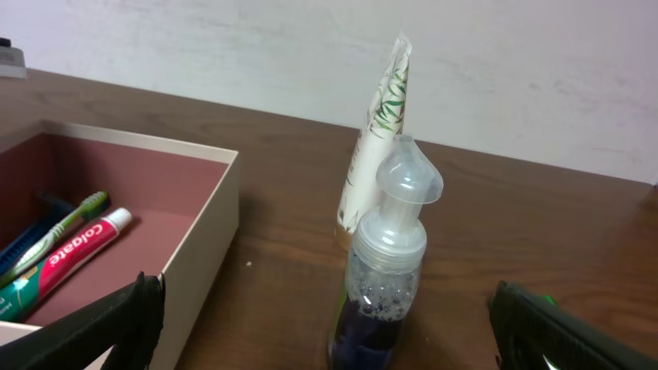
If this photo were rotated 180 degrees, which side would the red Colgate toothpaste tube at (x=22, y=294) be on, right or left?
right
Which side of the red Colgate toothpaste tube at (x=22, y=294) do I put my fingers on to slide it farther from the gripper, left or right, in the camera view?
right
